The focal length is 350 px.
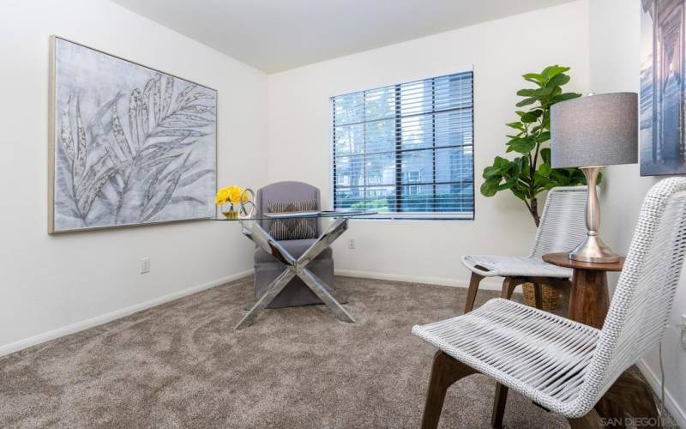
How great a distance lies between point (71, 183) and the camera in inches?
95.0

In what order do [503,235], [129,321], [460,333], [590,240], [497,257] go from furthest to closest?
[503,235], [129,321], [497,257], [590,240], [460,333]

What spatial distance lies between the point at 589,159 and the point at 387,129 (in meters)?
2.56

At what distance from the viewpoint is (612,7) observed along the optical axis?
226 cm

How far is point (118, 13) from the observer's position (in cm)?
273

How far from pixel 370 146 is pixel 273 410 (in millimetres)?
2975

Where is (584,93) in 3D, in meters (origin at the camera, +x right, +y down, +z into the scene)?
(2.00, -1.01, 2.89)

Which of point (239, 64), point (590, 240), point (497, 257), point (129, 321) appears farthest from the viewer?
point (239, 64)

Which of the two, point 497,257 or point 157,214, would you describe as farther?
point 157,214

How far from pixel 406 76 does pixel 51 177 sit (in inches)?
123

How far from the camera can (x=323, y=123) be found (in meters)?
4.07

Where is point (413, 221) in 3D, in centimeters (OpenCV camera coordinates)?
(73, 8, 360)

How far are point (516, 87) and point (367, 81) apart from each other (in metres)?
1.49

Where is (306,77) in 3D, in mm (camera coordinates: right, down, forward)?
(-435, -1631, 4156)

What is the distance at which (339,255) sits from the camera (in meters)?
4.04

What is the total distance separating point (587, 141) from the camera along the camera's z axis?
4.58 ft

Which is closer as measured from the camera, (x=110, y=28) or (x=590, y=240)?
(x=590, y=240)

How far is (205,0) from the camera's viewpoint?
2740 millimetres

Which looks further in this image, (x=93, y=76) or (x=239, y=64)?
(x=239, y=64)

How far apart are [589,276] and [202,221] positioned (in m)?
3.18

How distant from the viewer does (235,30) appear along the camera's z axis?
3.23 meters

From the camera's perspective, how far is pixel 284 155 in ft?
14.1

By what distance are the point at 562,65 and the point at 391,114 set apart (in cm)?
158
